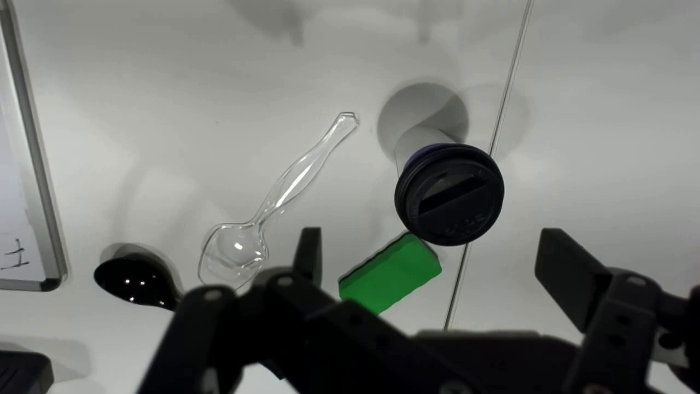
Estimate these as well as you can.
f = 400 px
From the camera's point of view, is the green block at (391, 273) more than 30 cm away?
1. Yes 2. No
1.

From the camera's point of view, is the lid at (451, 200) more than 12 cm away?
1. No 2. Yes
2.

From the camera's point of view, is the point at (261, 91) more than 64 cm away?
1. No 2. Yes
1.

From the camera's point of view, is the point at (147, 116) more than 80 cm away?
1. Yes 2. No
2.

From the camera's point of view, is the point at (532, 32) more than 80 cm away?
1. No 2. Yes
1.

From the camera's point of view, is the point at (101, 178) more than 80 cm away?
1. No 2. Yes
1.

